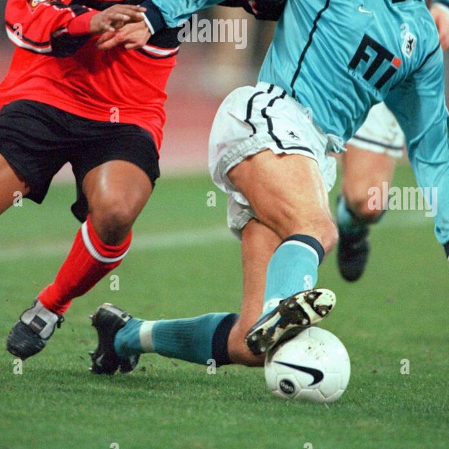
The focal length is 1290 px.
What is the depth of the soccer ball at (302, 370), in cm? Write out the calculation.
Endpoints: (264, 365), (350, 365)
Actual size ≈ 27.7 cm
Size in pixels = 350 - 264 = 86 px
Distance = focal length · actual size / size in pixels = 1290 · 27.7 / 86 = 415.5 cm
